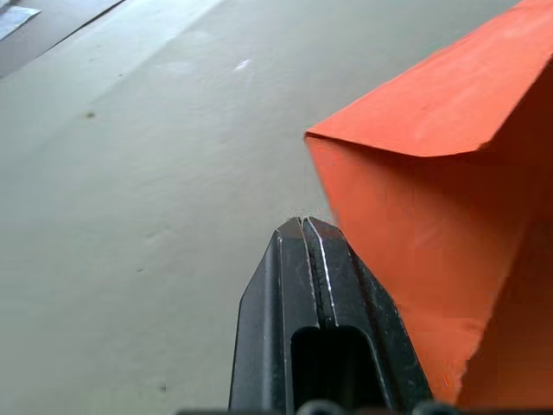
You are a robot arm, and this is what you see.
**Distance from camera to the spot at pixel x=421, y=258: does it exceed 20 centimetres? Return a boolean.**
False

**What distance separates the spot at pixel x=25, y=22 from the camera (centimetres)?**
19.0 centimetres.

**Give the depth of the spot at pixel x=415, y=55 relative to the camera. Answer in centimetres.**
14.8 centimetres.

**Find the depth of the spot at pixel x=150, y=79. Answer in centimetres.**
15.4 centimetres.

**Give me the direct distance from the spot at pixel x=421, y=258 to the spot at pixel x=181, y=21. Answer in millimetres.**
168 millimetres.

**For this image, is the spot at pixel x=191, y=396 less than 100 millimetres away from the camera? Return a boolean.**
True

